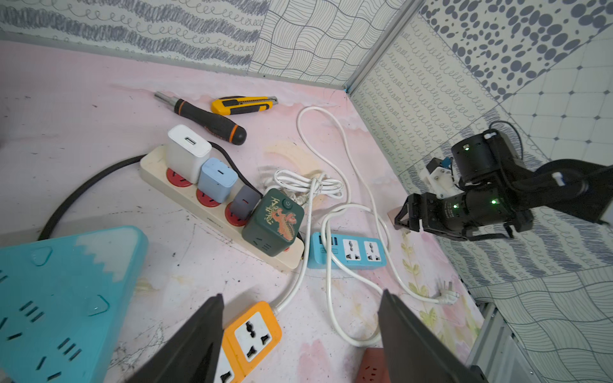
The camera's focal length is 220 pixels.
> If the white charger were pushed farther away from the gripper in the camera view, which side of the gripper would it end up on, right or left?
left
> If the camera had to face away from the cream power strip, which way would it rotate, left or right?
right
